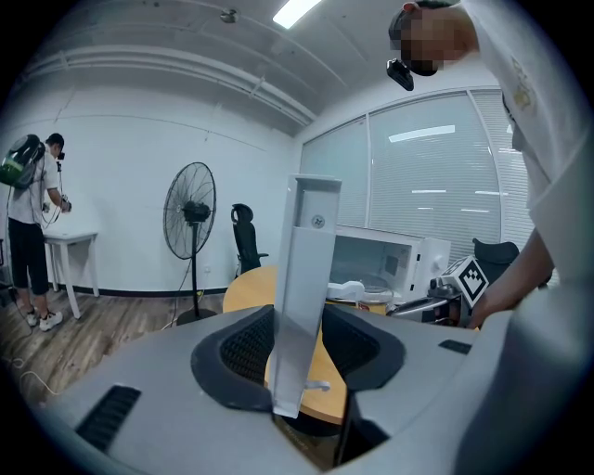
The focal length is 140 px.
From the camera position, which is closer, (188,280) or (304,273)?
(304,273)

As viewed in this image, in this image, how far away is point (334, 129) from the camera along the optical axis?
1558 millimetres

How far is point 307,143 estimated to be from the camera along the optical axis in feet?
6.427

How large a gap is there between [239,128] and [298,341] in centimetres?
242.8

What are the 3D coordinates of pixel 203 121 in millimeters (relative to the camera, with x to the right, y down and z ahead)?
(-1229, -1533, 1337)

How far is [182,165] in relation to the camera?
1287mm

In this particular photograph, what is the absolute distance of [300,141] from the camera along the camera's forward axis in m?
2.080

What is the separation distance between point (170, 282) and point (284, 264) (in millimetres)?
2026

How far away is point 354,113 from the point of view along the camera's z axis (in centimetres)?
132.1

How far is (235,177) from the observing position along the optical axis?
1.708m

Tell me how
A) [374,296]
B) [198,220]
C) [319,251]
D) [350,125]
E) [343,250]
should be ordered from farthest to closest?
[350,125] → [198,220] → [343,250] → [374,296] → [319,251]

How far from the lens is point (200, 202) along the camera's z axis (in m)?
1.026

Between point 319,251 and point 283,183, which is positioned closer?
point 319,251

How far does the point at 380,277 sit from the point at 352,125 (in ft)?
5.718

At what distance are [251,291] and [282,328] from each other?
1.337 feet

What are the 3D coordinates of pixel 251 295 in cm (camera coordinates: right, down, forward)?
(-14.5, 19.4, 42.7)

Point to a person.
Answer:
(33, 223)

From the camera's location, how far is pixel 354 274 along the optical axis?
63.1cm
